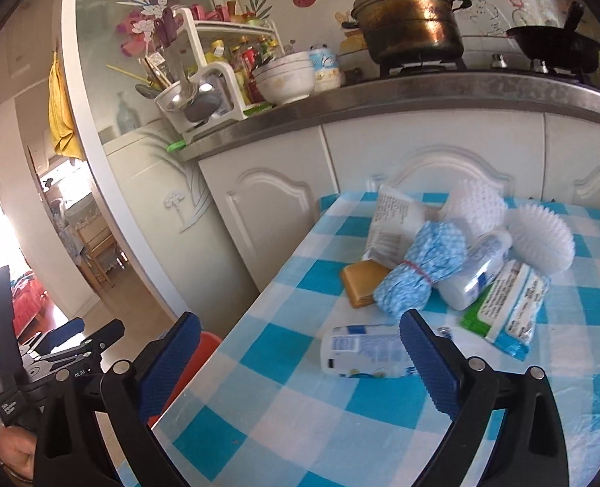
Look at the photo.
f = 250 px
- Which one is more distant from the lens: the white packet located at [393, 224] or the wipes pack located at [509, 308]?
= white packet
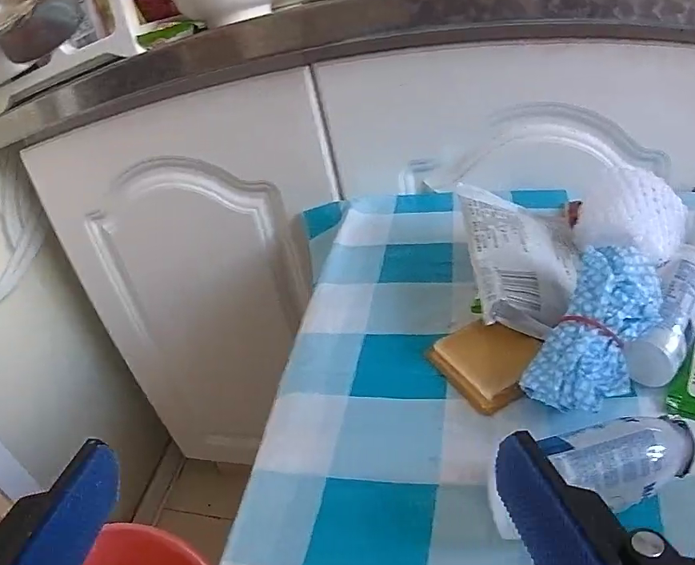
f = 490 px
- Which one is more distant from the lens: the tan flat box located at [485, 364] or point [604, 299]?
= tan flat box located at [485, 364]
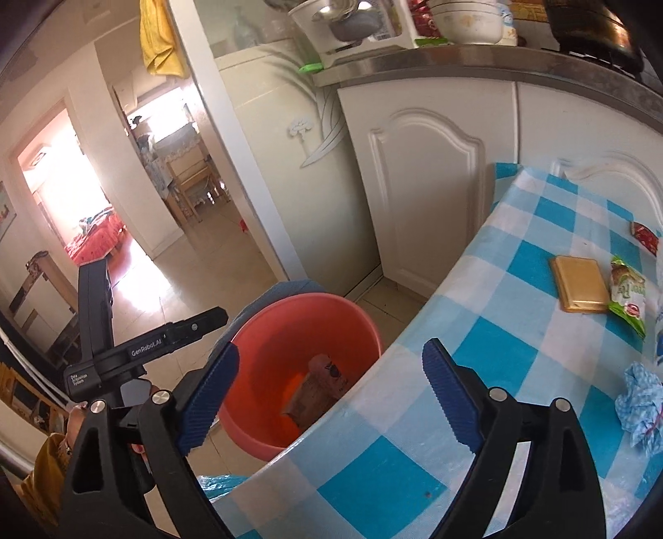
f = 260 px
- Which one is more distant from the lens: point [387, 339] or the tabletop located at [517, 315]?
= point [387, 339]
